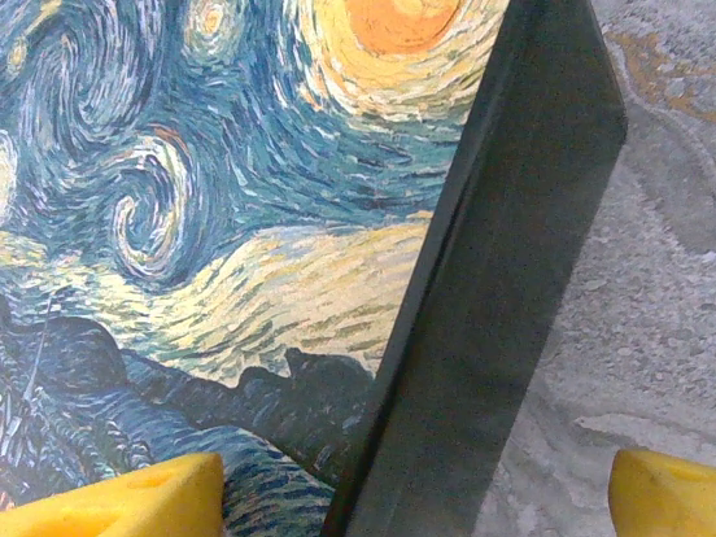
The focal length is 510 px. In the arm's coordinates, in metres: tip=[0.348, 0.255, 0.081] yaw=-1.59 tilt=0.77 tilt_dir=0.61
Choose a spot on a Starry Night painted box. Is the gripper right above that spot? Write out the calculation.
Starry Night painted box: at (235, 234)
Spot straight below the gripper: (422, 477)
Gap right in the image ≈ -0.029 m
Gap up in the image ≈ 0.045 m
Image right, in the arm's axes = (cos(yaw), sin(yaw)) = (cos(-1.59), sin(-1.59)) = (-0.019, -1.000)
Image up, in the arm's axes = (-sin(yaw), cos(yaw)) = (1.000, -0.019)
Move = gap right × image right + gap up × image up = -0.029 × (-0.019, -1.000) + 0.045 × (1.000, -0.019) = (0.046, 0.028) m
Target = tip + move = (0.348, 0.255) + (0.046, 0.028) = (0.394, 0.283) m
Length of the move = √(0.046² + 0.028²) = 0.054 m
Lined up (within 0.02 m)? 0.054 ≥ 0.02, so no
